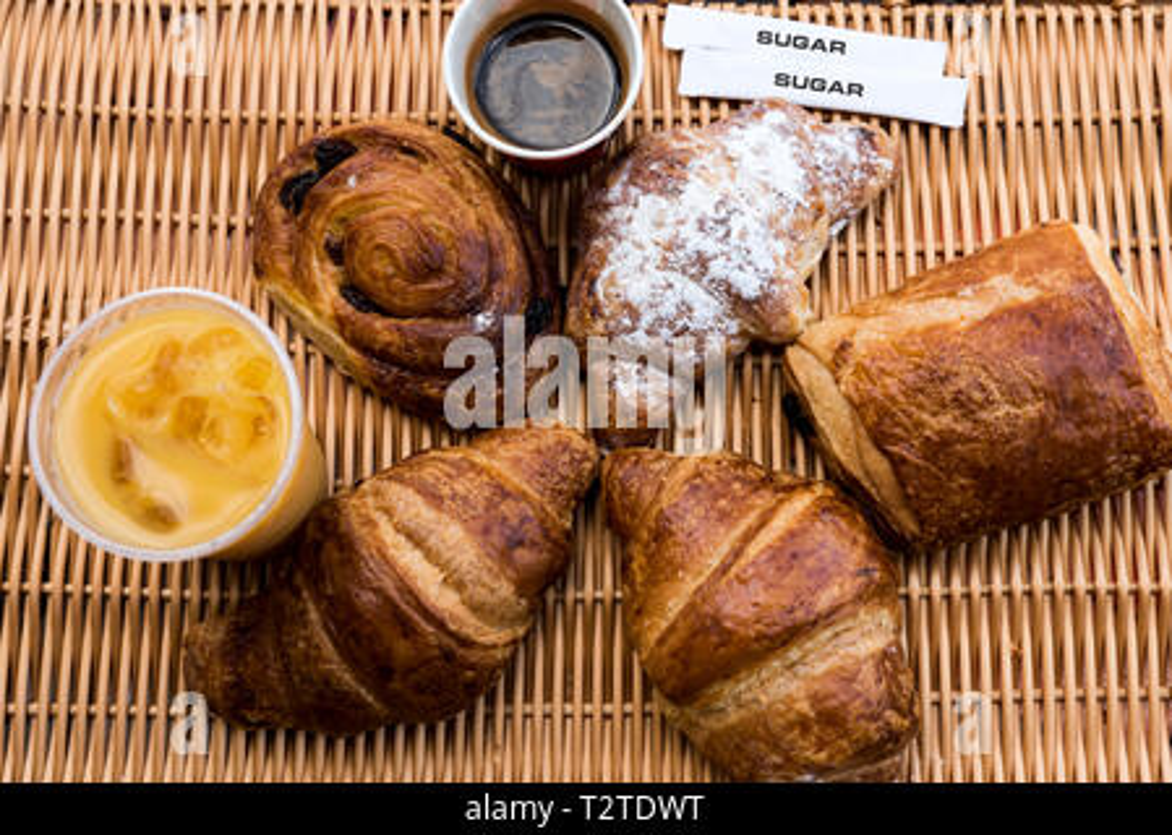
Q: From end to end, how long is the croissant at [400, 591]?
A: 6.0 inches
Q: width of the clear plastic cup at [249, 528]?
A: 3.5 inches
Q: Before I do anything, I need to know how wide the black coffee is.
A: 2.0 inches
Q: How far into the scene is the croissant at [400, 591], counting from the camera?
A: 19.5 inches
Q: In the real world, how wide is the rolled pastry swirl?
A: 4.1 inches
